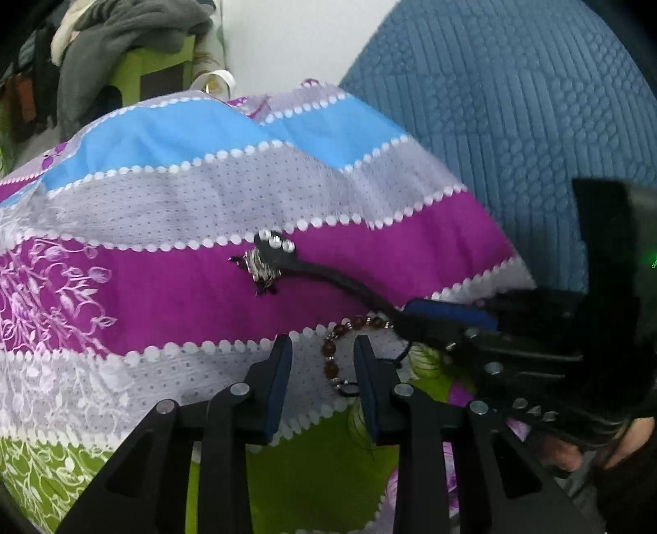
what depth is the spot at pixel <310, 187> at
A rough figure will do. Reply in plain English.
The spot at pixel <310, 187> sits about 6 inches away.

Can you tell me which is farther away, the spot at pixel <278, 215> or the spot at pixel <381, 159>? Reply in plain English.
The spot at pixel <381, 159> is more distant.

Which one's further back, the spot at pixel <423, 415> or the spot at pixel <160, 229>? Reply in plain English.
My answer is the spot at pixel <160, 229>.

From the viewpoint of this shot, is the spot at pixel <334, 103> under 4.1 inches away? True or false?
False

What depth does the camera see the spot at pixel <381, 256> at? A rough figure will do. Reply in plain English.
About 6 inches.

